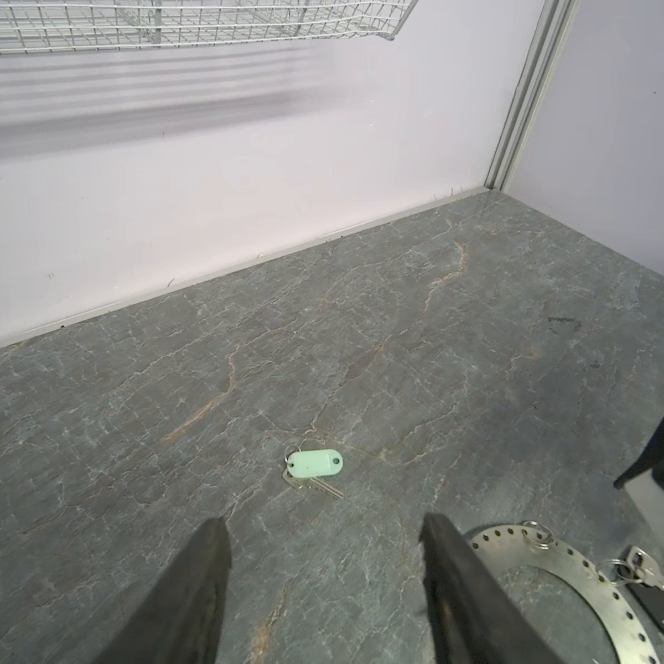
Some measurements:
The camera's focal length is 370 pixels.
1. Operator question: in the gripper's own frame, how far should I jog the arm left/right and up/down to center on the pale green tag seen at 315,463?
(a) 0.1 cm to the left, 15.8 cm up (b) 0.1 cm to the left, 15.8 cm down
(b)
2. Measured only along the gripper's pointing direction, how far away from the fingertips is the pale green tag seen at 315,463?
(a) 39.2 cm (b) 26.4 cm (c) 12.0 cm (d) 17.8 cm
(d)
